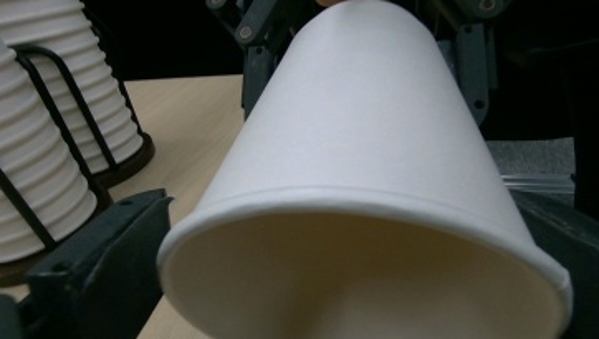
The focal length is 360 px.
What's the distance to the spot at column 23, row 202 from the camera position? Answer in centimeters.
Depth: 22.8 centimeters.
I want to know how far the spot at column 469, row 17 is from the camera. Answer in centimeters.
Approximately 12.6 centimeters.
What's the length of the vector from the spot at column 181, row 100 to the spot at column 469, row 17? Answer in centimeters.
About 42.0 centimeters apart.
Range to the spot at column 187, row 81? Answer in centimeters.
Depth: 54.0 centimeters.
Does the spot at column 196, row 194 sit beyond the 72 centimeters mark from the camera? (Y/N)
N.
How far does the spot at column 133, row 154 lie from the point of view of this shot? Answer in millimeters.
347 millimeters, roughly.
